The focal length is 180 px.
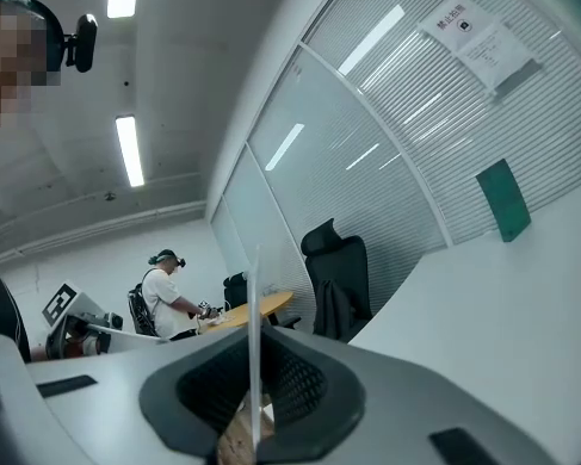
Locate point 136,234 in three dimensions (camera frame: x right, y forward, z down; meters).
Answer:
(-3.136, 2.899, 0.009)

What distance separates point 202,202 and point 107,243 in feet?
7.214

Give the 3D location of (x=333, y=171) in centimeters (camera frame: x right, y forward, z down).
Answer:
(30.1, 121.9, -42.2)

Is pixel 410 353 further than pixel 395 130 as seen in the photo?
No

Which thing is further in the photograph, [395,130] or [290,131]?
[290,131]

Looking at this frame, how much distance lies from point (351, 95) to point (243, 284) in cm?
280.4

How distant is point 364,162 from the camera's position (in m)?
1.039

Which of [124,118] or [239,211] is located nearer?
[124,118]

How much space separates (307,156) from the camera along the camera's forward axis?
1351mm

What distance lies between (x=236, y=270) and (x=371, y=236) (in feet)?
8.386

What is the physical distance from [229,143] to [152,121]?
145.1 centimetres

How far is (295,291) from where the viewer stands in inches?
74.71

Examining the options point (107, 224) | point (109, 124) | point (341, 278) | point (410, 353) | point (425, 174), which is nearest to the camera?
point (410, 353)

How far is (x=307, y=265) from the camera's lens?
135.9 cm

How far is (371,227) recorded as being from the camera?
1.110m

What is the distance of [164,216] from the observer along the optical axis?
306.9 cm

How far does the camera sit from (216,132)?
93.41 inches

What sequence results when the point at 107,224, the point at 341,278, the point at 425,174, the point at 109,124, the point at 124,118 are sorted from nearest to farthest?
the point at 425,174, the point at 341,278, the point at 124,118, the point at 109,124, the point at 107,224

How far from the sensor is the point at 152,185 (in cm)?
271.8

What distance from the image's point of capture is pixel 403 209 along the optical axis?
36.88 inches

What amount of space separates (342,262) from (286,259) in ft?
2.945

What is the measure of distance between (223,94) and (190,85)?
23.07 inches

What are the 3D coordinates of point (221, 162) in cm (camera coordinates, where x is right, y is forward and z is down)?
(-100.6, 246.3, -105.6)
